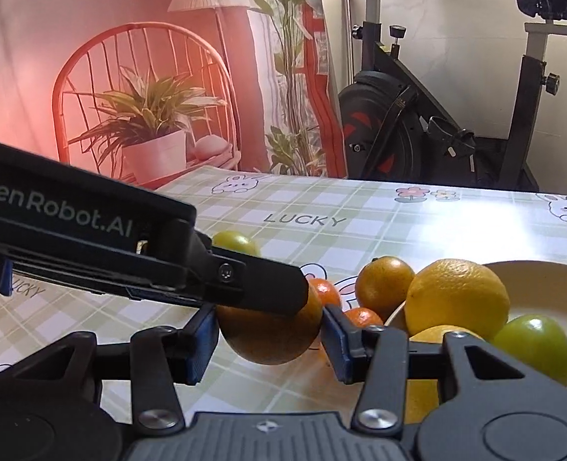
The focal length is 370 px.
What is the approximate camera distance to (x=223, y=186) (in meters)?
0.548

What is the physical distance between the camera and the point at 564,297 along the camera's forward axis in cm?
19.7

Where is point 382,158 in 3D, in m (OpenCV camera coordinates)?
(0.340, -0.243, 1.245)

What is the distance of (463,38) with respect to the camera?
107.9 cm

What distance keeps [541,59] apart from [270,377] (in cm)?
90.6

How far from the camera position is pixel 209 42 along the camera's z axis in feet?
2.424

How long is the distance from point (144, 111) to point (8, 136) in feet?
0.911

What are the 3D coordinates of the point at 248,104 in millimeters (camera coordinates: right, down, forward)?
(-82, -301, 860)

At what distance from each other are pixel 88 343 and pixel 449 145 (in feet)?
2.884

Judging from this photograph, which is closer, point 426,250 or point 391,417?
point 391,417

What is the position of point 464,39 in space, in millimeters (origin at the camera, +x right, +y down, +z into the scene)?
(639, -656, 1076)

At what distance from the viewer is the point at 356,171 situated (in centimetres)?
135.2

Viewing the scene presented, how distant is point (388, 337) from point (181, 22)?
2.597 feet

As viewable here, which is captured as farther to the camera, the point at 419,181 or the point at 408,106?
the point at 419,181

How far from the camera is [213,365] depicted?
23.1 cm

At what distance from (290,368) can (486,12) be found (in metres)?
1.270

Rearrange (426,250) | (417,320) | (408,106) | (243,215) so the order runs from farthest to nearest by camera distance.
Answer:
(408,106) > (243,215) > (426,250) > (417,320)

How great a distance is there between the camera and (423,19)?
3.825 feet

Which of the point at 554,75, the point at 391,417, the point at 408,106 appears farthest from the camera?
the point at 408,106

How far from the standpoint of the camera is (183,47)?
70.3 cm

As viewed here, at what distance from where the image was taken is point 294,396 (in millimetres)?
199

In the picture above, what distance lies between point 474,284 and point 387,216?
207 millimetres

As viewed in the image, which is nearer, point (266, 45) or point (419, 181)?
point (266, 45)
